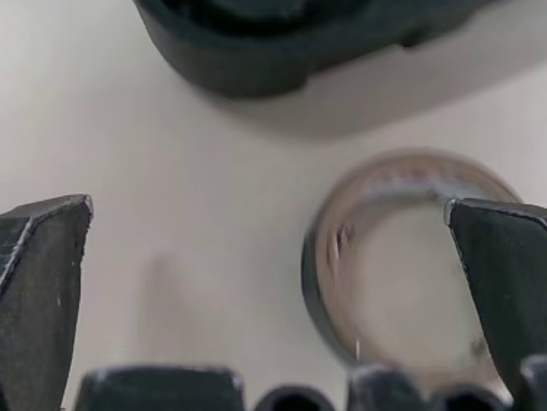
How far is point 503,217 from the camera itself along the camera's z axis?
3.53 inches

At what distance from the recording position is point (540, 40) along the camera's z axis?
15.1 centimetres

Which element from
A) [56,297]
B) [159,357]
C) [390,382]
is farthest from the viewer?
[159,357]

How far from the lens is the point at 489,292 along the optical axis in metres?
0.099

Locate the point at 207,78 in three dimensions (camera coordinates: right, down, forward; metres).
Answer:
(-0.015, -0.029, 0.132)

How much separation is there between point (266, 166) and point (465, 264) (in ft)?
0.162

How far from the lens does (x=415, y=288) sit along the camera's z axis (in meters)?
0.125

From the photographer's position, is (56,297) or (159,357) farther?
(159,357)

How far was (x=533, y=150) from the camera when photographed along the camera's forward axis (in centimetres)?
14.3

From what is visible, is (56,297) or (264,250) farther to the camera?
(264,250)

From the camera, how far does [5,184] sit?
0.129m

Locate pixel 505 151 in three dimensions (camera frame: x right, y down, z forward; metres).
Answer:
(0.055, -0.013, 0.142)

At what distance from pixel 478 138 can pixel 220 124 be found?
6.1 centimetres

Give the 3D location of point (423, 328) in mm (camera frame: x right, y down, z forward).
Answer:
(31, 25, 122)

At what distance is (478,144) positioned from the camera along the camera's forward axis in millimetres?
142

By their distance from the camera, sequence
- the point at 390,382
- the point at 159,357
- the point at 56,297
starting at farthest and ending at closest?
the point at 159,357 > the point at 56,297 > the point at 390,382

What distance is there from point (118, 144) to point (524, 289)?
9.0 cm

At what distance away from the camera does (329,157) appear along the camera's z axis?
13.8 centimetres

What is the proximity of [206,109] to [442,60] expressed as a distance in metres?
0.060

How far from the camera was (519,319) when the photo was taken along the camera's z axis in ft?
0.286

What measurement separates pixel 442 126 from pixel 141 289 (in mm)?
80

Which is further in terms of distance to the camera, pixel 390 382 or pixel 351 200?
pixel 351 200

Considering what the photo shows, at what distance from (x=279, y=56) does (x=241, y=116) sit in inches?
0.91
